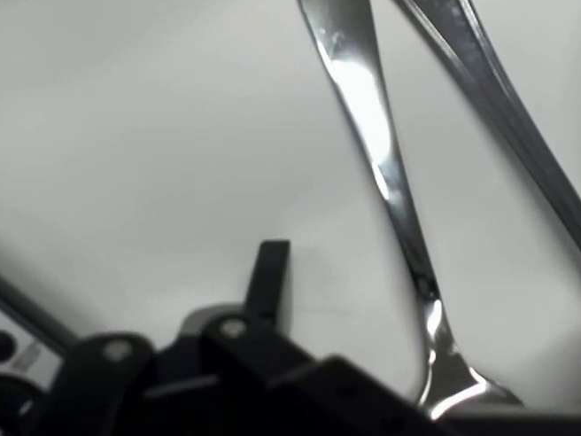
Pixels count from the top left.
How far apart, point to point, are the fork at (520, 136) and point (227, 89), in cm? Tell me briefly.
Best guess: 8.1 cm.
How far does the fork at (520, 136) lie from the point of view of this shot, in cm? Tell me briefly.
Looks like 17.4 cm.
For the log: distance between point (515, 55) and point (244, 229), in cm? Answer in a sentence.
The distance is about 8.8 cm.
